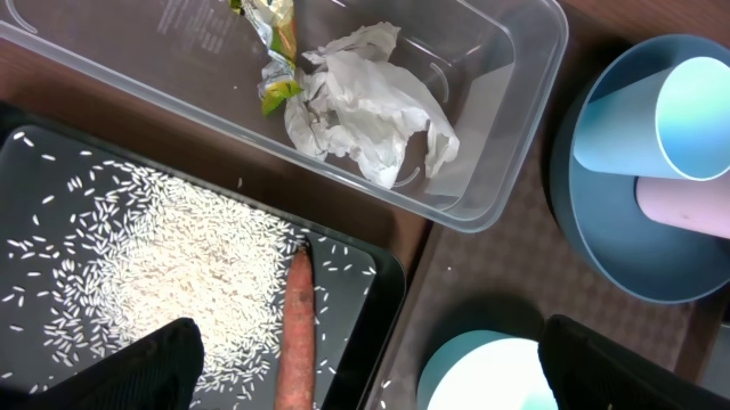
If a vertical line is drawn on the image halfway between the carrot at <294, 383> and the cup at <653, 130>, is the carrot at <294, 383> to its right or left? Left.
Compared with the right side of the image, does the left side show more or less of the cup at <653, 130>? Less.
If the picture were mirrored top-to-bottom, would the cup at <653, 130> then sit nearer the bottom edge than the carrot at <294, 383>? Yes.
